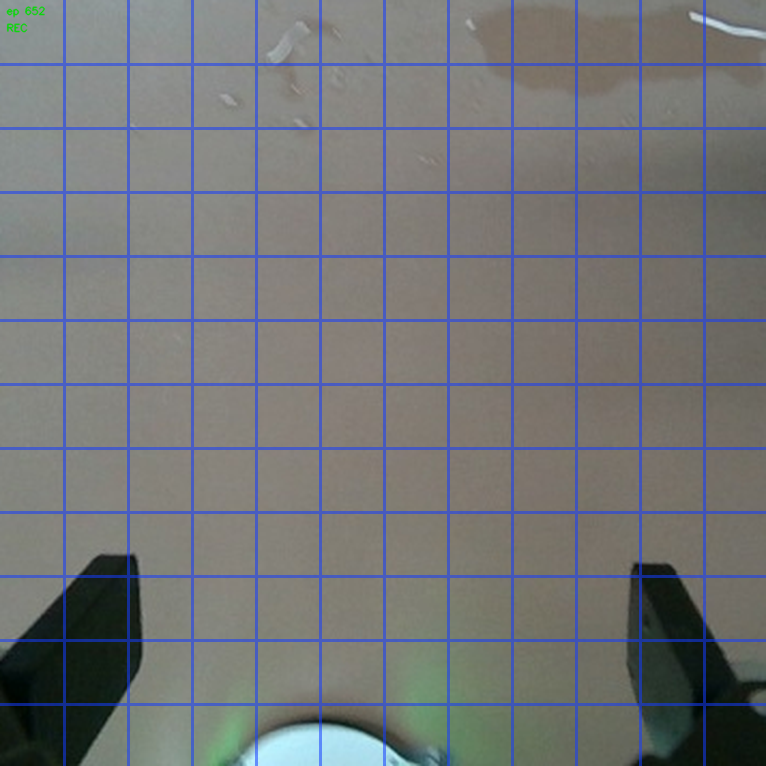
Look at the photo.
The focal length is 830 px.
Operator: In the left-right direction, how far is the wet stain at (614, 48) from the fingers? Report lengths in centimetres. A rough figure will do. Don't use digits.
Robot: Eleven centimetres right
